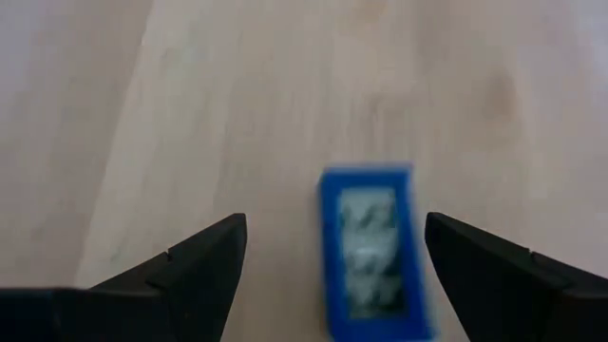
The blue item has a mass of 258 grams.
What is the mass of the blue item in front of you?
The blue item has a mass of 258 grams.

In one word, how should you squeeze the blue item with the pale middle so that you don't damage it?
Gently

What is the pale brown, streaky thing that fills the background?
A wooden surface

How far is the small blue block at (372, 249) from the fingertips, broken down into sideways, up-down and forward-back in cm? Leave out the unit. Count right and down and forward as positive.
[+1.5, +1.4, +0.4]

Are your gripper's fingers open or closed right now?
They are open

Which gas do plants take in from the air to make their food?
Plants take in carbon dioxide to make their food.

